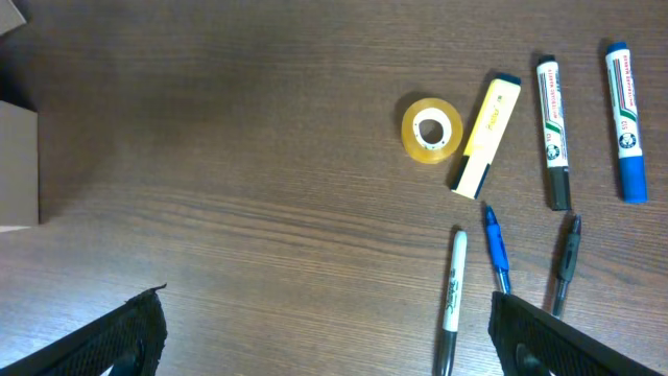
the tape roll at (x=432, y=131) separation from fingertips - 26.1 cm.
the markers at (x=551, y=125) separation from fingertips - 28.9 cm.
